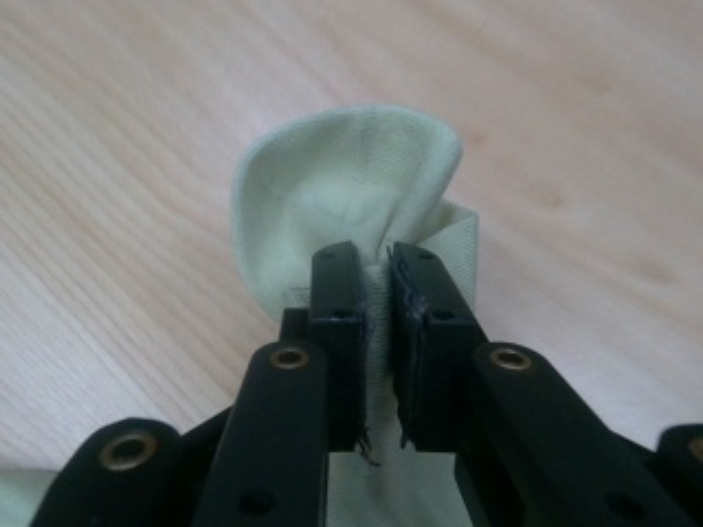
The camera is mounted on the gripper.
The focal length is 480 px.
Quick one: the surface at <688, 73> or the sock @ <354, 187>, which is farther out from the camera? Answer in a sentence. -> The surface at <688, 73> sits farther back.
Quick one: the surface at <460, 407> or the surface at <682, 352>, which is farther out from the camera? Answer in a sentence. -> The surface at <682, 352> sits farther back.
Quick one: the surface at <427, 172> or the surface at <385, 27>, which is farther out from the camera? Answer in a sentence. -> The surface at <385, 27> sits farther back.
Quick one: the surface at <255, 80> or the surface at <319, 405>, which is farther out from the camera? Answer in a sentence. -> The surface at <255, 80> sits farther back.
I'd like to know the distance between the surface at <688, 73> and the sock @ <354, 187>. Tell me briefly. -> Close to 226mm.
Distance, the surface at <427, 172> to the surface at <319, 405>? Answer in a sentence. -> The distance is about 69mm.
